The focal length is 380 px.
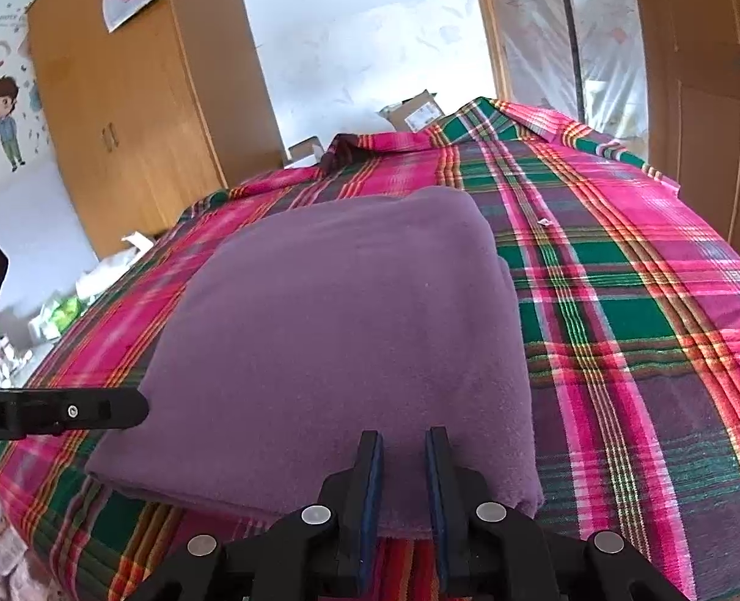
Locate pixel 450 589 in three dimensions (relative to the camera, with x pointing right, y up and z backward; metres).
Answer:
(0.015, -0.057, -0.058)

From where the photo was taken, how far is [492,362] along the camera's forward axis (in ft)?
0.43

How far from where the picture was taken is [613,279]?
0.20m

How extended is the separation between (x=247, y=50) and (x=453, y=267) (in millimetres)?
1609

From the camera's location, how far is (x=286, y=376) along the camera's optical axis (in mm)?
151

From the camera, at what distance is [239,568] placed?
0.199 ft

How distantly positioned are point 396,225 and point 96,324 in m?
0.40

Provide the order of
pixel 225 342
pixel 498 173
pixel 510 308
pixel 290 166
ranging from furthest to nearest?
pixel 290 166 → pixel 498 173 → pixel 225 342 → pixel 510 308

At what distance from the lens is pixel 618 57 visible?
4.129 ft

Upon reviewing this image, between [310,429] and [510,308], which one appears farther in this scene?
[510,308]

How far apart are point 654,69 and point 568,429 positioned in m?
1.98

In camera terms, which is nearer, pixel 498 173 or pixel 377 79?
pixel 498 173

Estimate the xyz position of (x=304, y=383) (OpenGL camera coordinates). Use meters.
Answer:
(-0.026, -0.032, -0.146)

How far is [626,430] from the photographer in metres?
0.12

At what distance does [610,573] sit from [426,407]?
83 millimetres

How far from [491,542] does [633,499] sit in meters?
0.07

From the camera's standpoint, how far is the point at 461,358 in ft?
0.44

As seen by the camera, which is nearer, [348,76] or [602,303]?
[602,303]

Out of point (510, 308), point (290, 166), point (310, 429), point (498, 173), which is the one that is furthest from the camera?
point (290, 166)

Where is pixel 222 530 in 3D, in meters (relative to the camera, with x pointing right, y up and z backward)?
(-0.066, -0.094, -0.129)

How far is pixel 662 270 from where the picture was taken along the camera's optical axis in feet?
0.64

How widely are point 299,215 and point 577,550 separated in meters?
0.26

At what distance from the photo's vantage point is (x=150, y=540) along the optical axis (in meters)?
0.13
